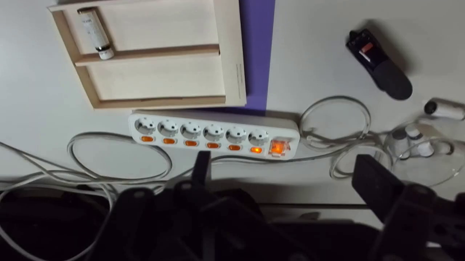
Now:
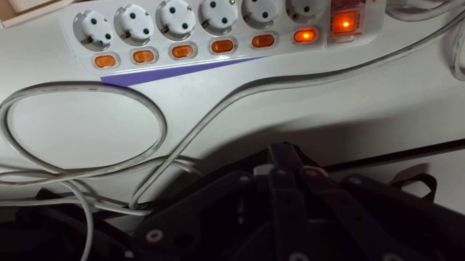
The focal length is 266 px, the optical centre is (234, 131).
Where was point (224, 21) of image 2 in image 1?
[216, 131]
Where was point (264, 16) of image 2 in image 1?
[238, 134]
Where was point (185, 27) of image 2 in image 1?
[195, 129]
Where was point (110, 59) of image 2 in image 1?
[150, 139]
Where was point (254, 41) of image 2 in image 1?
[229, 147]
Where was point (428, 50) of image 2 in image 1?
[323, 160]
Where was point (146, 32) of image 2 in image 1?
[173, 127]
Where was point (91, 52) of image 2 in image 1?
[141, 134]
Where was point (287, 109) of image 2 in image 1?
[243, 172]
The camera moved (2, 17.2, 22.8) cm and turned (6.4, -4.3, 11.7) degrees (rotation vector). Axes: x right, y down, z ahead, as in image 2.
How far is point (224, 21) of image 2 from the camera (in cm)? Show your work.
In image 1: (216, 131)
Lens distortion: small
Corrected for the turn = (216, 131) rotated by (-6.4, 4.3, -11.7) degrees = (239, 162)
Parallax in y = 162 - 21 = 141 px
Pixels from centre = 162 - 131 = 31 px
Depth = (focal length × move down - pixels from centre × move ahead) / parallax = (266 × 17.2 - 31 × 22.8) / 141 = (4575.2 - 706.8) / 141 = 3868.4 / 141 = 27.4 cm
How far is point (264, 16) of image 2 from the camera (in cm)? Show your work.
In image 1: (238, 134)
Lens distortion: small
Corrected for the turn = (238, 134) rotated by (-6.4, 4.3, -11.7) degrees = (262, 161)
Parallax in y = 161 - 16 = 145 px
Pixels from centre = 161 - 131 = 30 px
Depth = (focal length × move down - pixels from centre × move ahead) / parallax = (266 × 17.2 - 30 × 22.8) / 145 = (4575.2 - 684) / 145 = 3891.2 / 145 = 26.8 cm
